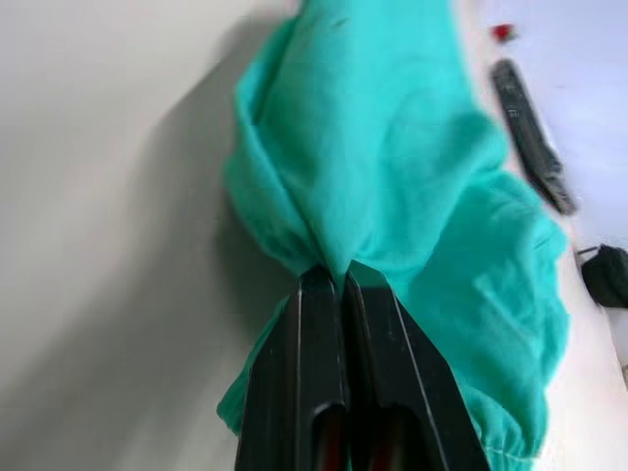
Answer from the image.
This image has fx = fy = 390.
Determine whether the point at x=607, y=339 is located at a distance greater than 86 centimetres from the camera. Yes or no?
No
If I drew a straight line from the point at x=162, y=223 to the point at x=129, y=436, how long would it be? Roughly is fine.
6 centimetres
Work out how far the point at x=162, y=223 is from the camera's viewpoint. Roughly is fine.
13 centimetres
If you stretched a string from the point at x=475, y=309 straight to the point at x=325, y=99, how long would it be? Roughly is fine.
9 centimetres
